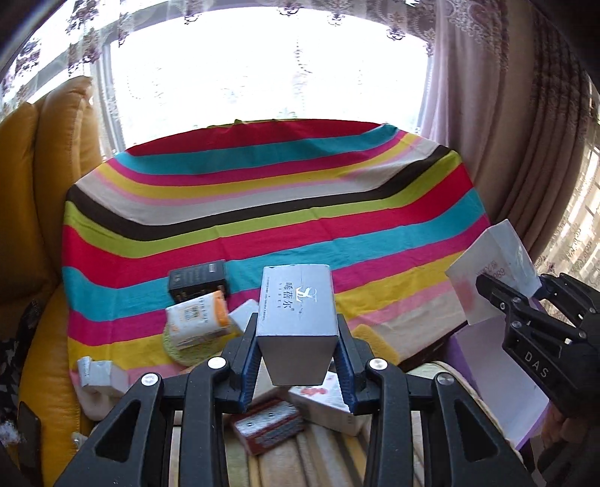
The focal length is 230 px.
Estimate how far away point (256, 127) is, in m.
0.54
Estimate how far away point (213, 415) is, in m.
0.05
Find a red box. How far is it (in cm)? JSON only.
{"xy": [268, 425], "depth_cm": 16.0}
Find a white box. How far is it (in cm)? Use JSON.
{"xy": [491, 269], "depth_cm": 12.8}
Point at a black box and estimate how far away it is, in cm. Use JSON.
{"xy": [199, 279], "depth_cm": 28.2}
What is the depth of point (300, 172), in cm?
59.8
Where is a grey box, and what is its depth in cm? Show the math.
Position in the image: (294, 318)
Opposite edges: (257, 327), (337, 323)
Size in pixels = √((337 - 257)² + (327 - 323)²) = 80 px
Real size ≈ 3.4 cm
Distance from the camera = focal length · real size / size in pixels = 230 · 3.4 / 80 = 9.8 cm
